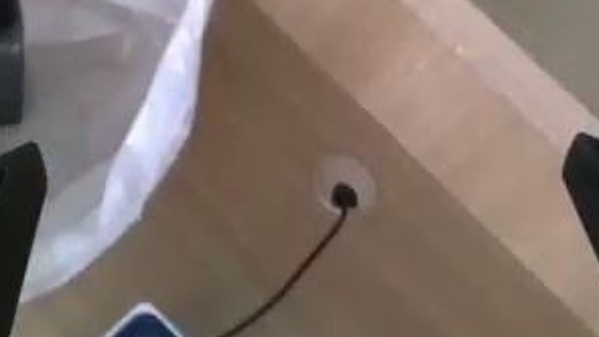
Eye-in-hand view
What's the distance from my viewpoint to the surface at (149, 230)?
19.1 inches
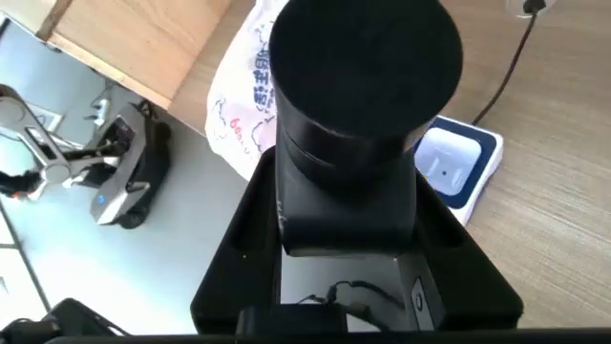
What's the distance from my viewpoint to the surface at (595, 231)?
12.9 inches
